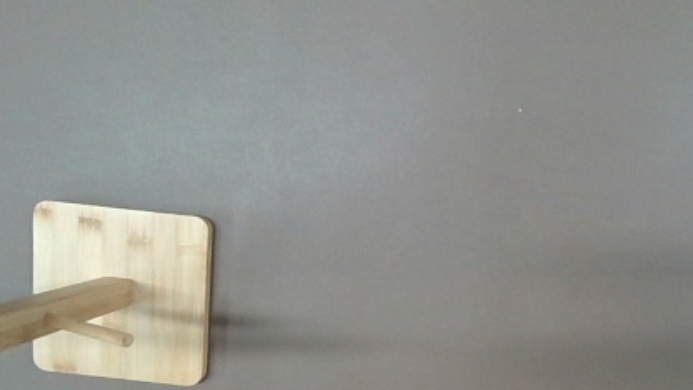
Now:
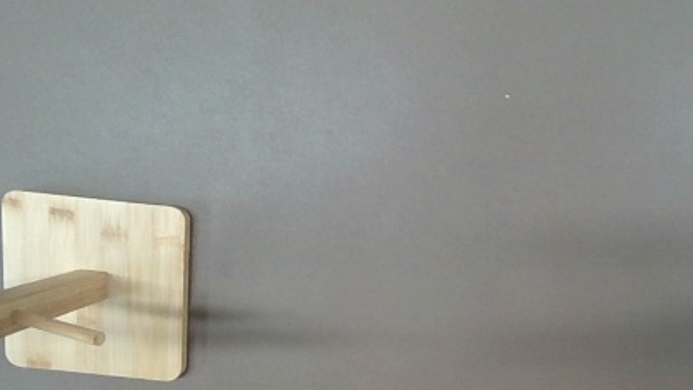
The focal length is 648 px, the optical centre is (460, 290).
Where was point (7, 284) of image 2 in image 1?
[37, 289]
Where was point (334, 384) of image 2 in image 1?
[350, 389]
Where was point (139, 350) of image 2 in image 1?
[161, 355]
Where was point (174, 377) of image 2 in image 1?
[194, 382]
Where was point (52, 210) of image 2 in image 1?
[81, 220]
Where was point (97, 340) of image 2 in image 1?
[126, 342]
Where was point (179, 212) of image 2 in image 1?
[202, 222]
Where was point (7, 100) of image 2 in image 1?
[40, 115]
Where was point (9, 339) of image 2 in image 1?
[37, 343]
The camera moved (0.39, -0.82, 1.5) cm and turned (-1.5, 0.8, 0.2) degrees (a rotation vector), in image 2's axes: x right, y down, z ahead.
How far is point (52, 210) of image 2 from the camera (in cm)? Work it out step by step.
Same point in image 1: (81, 220)
Lens distortion: small
With the camera's turn undone = (81, 220) rotated by (1.5, -0.8, -0.2) degrees = (67, 203)
Parallax in x = 67 - 52 = 15 px
Pixels from centre = 67 - 460 = -393 px
Depth = (focal length * move right - pixels from centre * move ahead) / parallax = (648 * 0.39 - (-393) * 1.5) / 15 = (252.72 - (-589.5)) / 15 = 842.22 / 15 = 56.1 cm
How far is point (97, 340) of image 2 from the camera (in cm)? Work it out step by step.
Same point in image 1: (126, 342)
Lens distortion: small
With the camera's turn undone = (126, 342) rotated by (1.5, -0.8, -0.2) degrees = (115, 326)
Parallax in x = 115 - 97 = 18 px
Pixels from centre = 115 - 460 = -345 px
Depth = (focal length * move right - pixels from centre * move ahead) / parallax = (648 * 0.39 - (-345) * 1.5) / 18 = (252.72 - (-517.5)) / 18 = 770.22 / 18 = 42.8 cm
